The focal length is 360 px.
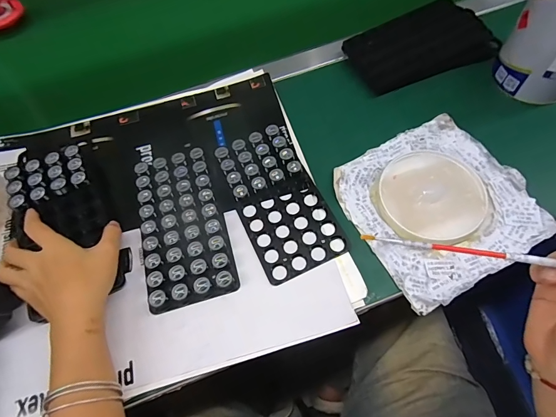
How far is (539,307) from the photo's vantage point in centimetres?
33.0

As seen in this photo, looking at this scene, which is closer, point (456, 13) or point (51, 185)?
point (51, 185)

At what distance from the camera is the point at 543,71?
0.442m

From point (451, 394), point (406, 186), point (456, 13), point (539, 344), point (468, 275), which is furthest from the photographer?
point (456, 13)

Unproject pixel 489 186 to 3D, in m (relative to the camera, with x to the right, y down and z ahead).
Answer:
(0.256, -0.026, 0.431)

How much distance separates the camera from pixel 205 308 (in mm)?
386

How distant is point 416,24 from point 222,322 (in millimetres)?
486

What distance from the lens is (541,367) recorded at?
1.024ft

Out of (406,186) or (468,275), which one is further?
(406,186)

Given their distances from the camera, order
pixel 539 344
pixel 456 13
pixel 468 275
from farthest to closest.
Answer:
pixel 456 13 → pixel 468 275 → pixel 539 344

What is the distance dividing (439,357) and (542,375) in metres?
0.210

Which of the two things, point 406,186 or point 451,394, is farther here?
point 451,394

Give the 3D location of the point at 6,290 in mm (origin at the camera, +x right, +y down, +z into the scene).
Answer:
(-275, 83, 361)

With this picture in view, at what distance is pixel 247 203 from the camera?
0.432 metres

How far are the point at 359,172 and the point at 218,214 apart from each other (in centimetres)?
18.3

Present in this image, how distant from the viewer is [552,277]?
0.291 m

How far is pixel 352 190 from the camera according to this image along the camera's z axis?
1.445 ft

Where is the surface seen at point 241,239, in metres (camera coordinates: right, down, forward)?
(-0.042, 0.036, 0.416)

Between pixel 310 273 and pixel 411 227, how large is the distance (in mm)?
124

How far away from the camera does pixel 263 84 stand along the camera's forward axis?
51.4 centimetres

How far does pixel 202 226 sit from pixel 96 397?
0.190m

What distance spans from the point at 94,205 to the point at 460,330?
88.1 centimetres

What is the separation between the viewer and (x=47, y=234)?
1.211 ft
